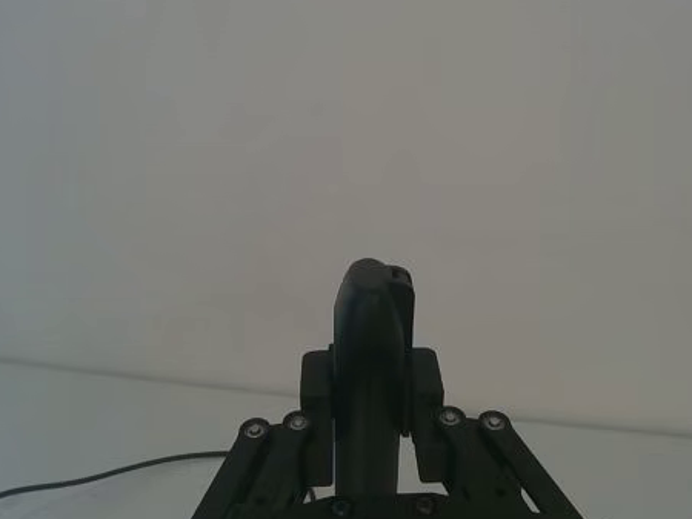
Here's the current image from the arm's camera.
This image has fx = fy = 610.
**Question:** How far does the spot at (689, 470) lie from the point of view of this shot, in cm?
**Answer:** 43.5

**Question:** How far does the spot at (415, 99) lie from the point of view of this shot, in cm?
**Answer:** 45.5

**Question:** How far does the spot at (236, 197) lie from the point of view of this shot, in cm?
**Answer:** 54.6

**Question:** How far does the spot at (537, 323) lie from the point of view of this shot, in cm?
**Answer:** 49.6

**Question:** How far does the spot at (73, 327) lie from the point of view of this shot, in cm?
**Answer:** 70.2

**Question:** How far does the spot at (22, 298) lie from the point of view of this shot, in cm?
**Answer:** 71.1

